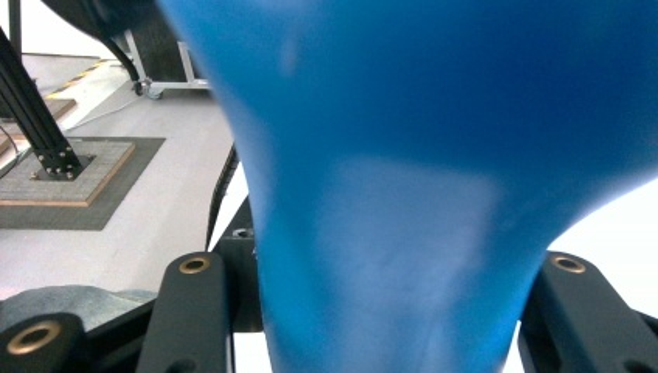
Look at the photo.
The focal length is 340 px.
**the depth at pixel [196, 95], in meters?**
2.1 m

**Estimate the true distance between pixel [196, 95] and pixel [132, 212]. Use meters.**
1.0 m

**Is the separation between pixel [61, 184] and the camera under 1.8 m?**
yep

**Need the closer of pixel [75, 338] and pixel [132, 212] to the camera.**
pixel [75, 338]

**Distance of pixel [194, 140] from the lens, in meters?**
1.7 m

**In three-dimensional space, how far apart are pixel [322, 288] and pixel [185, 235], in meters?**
1.2 m

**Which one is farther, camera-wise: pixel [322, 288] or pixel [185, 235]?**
pixel [185, 235]

